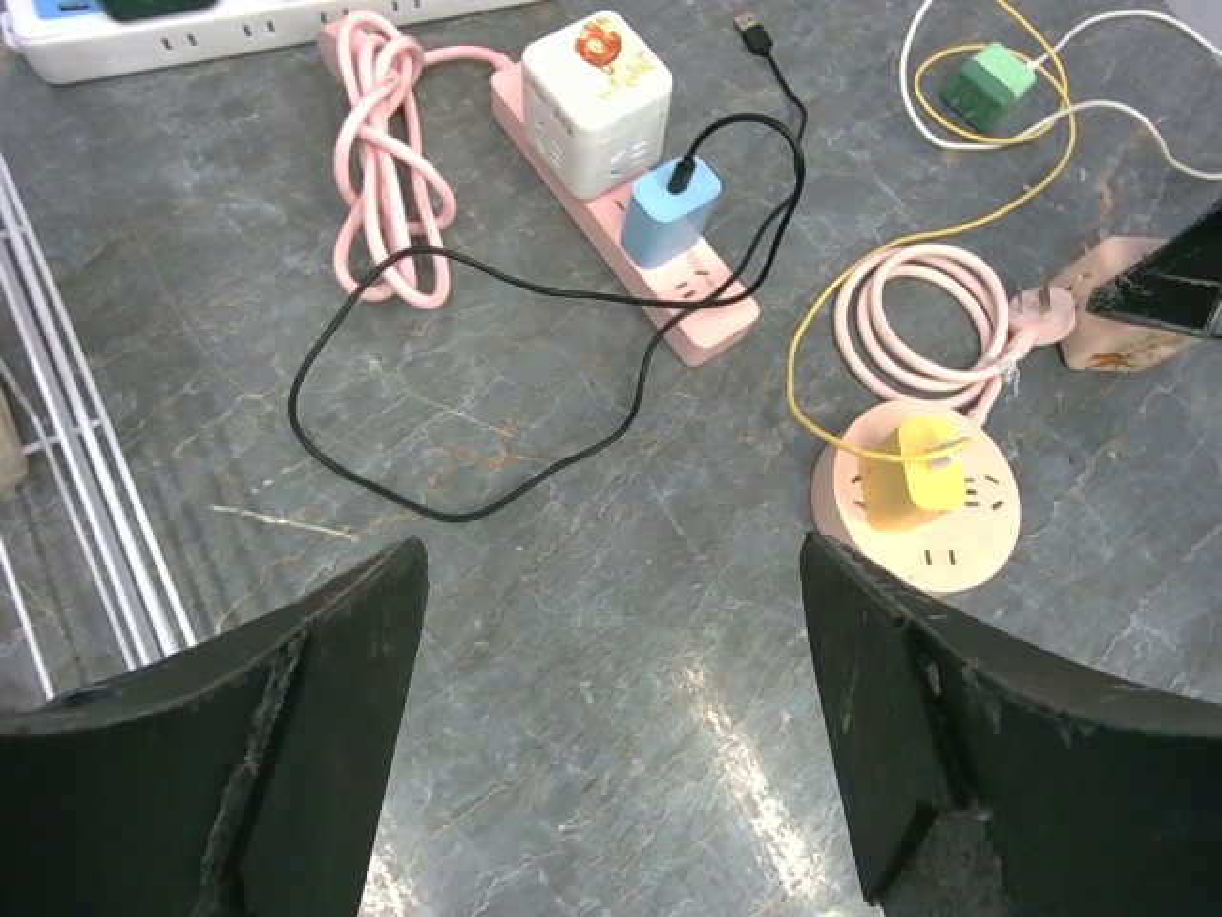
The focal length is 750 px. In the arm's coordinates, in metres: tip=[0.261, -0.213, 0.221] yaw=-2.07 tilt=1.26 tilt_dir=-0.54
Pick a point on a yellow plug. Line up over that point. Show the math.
Yellow plug: at (905, 495)
Going straight down, the gripper lands at: (551, 670)
Offset right in the image ~ 0.149 m
Offset up in the image ~ 0.069 m
Image right, in the arm's axes = (cos(yaw), sin(yaw)) = (cos(-2.07), sin(-2.07)) = (-0.479, -0.878)
Image up, in the arm's axes = (-sin(yaw), cos(yaw)) = (0.878, -0.479)
Move = offset right * image right + offset up * image up = 0.149 * (-0.479, -0.878) + 0.069 * (0.878, -0.479) = (-0.011, -0.164) m
New position = tip + move = (0.261, -0.213) + (-0.011, -0.164) = (0.250, -0.377) m
Distance to move = sqrt((-0.011)**2 + (-0.164)**2) = 0.164 m
Lined up before moving (within 0.02 m)? 0.164 >= 0.02, so no
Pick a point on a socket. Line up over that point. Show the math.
Socket: at (697, 272)
Going straight down, the gripper lands at: (551, 670)
Offset right in the image ~ 0.068 m
Offset up in the image ~ 0.199 m
Image right, in the arm's axes = (cos(yaw), sin(yaw)) = (cos(-2.07), sin(-2.07)) = (-0.479, -0.878)
Image up, in the arm's axes = (-sin(yaw), cos(yaw)) = (0.878, -0.479)
Move = offset right * image right + offset up * image up = 0.068 * (-0.479, -0.878) + 0.199 * (0.878, -0.479) = (0.142, -0.155) m
New position = tip + move = (0.261, -0.213) + (0.142, -0.155) = (0.403, -0.368) m
Distance to move = sqrt(0.142**2 + (-0.155)**2) = 0.210 m
Lined up before moving (within 0.02 m)? 0.210 >= 0.02, so no
